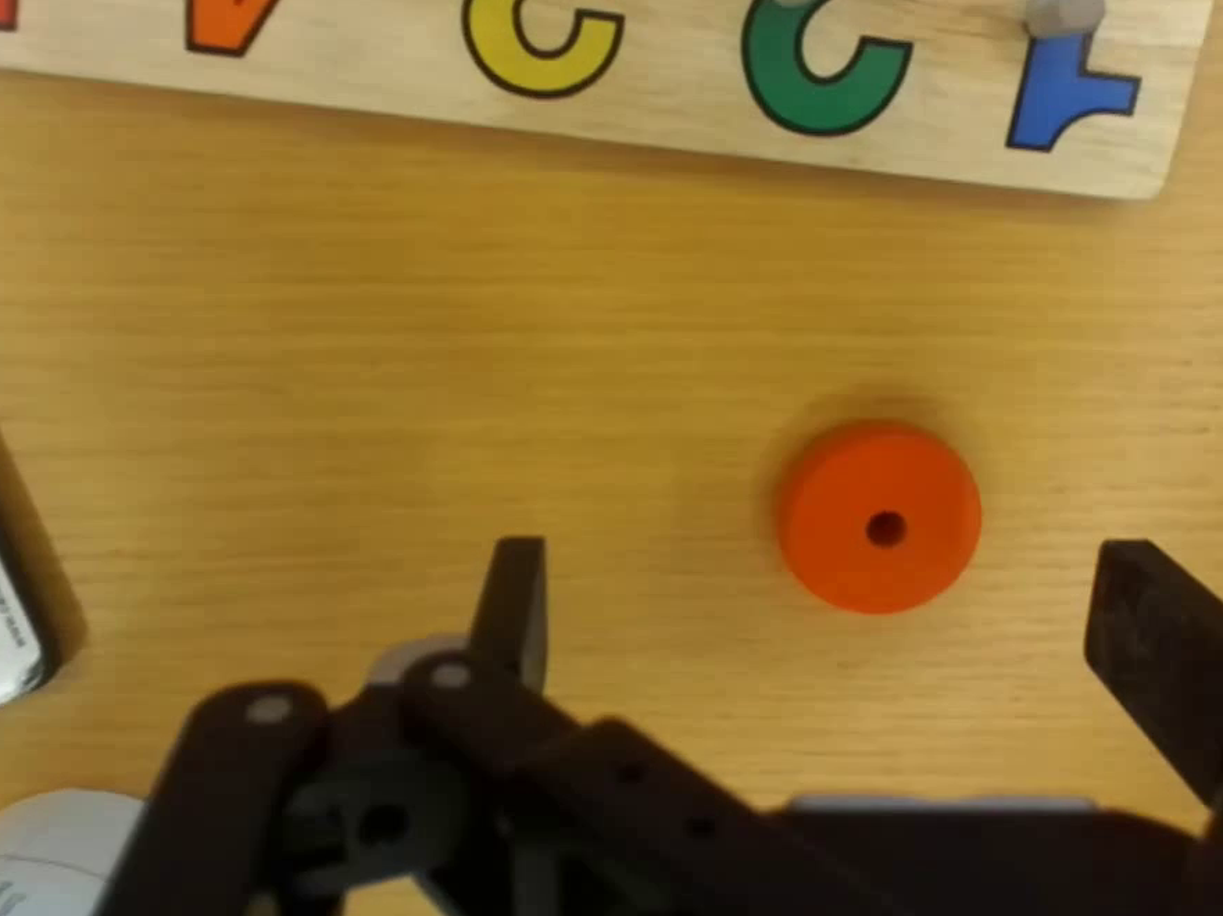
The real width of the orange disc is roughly 0.037 m.
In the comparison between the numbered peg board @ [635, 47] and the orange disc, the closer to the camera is the numbered peg board.
